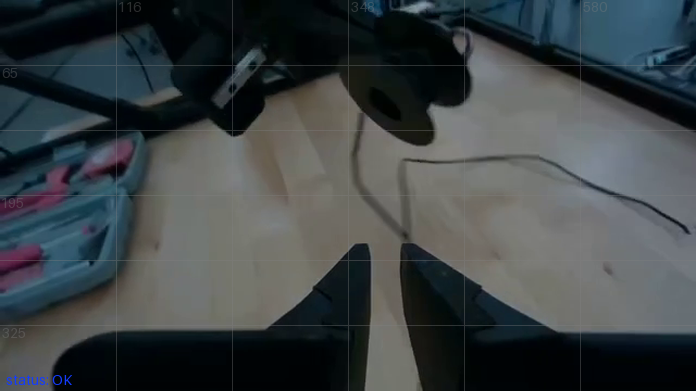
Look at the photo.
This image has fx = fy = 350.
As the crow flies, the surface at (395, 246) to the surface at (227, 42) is 18.9 cm.
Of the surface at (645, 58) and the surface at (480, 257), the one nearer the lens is the surface at (480, 257).
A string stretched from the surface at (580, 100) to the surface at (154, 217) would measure 46.7 cm.
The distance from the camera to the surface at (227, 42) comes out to 22.9 cm.
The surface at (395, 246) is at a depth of 28.2 cm.
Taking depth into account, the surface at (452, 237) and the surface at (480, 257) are 2.7 cm apart.
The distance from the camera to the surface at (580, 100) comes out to 36.8 cm.
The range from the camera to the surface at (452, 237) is 27.7 cm.
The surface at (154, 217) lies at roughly 37.5 cm from the camera.
